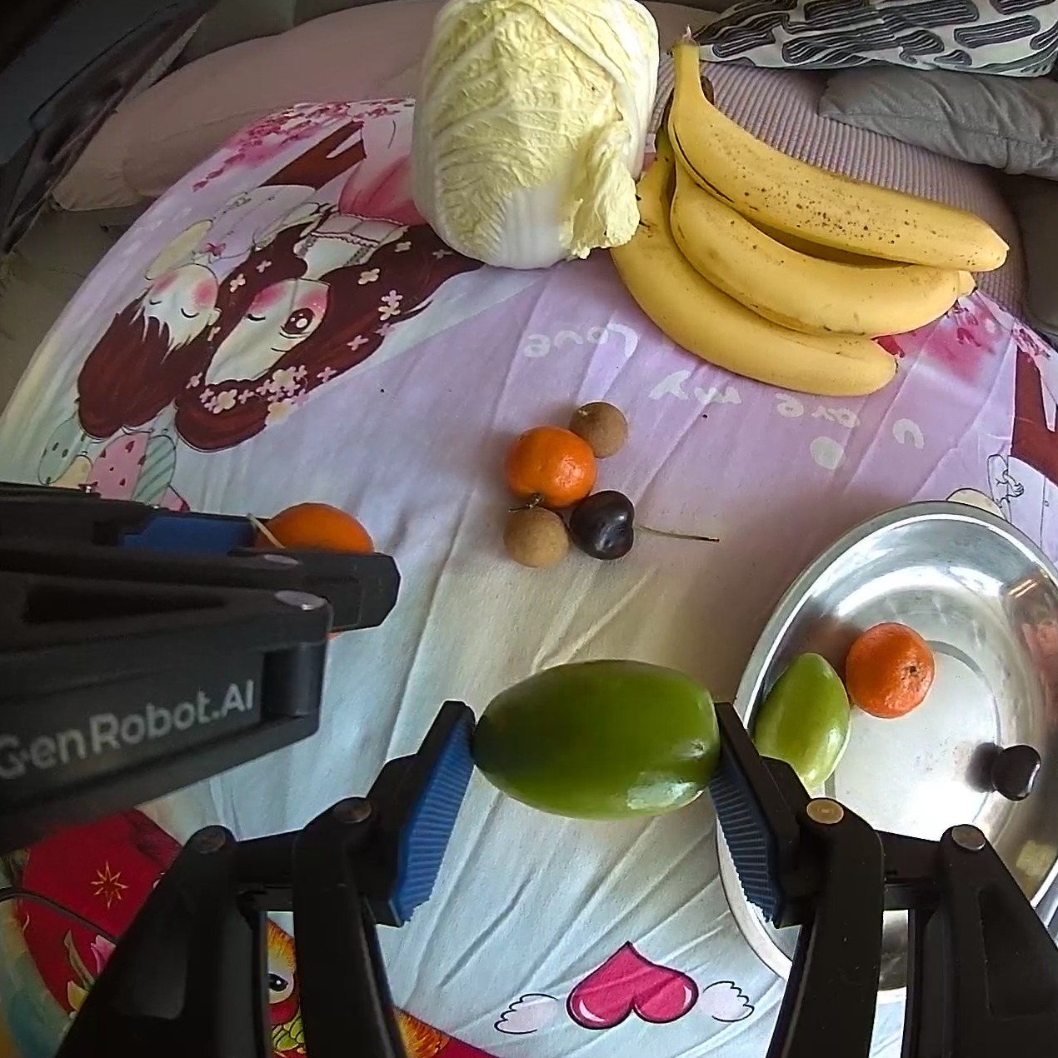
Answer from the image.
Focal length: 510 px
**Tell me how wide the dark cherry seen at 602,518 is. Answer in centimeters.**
Approximately 2.5 cm.

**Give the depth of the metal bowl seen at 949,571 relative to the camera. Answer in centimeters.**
Approximately 20.8 cm.

